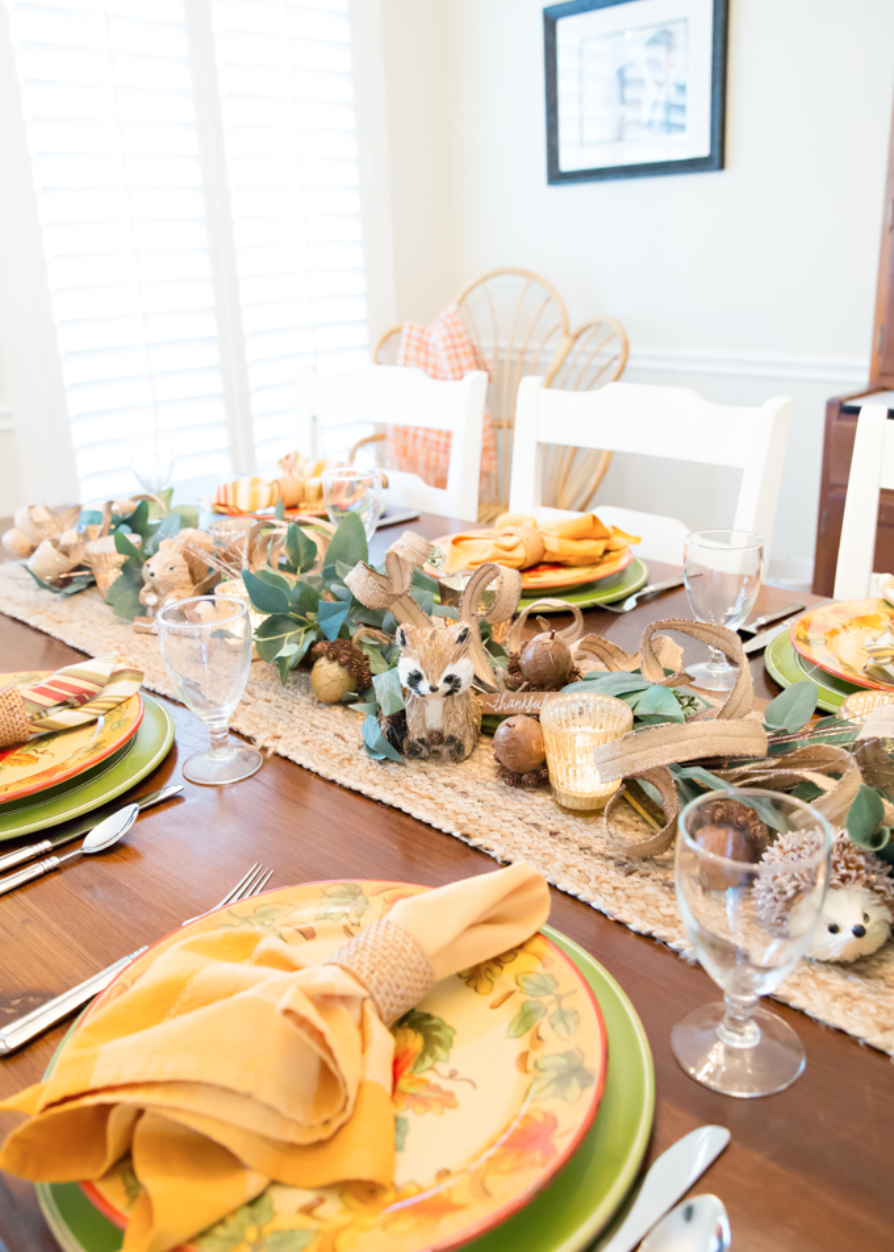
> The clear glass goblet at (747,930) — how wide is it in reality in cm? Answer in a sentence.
The physical width of the clear glass goblet at (747,930) comes out to 7.2 centimeters.
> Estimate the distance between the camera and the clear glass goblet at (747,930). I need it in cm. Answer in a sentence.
The clear glass goblet at (747,930) has a depth from the camera of 79.9 centimeters.
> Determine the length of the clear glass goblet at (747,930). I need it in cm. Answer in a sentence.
The length of the clear glass goblet at (747,930) is about 17.5 centimeters.
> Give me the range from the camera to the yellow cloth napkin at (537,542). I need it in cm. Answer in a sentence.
By my estimate, the yellow cloth napkin at (537,542) is 144.9 centimeters from the camera.
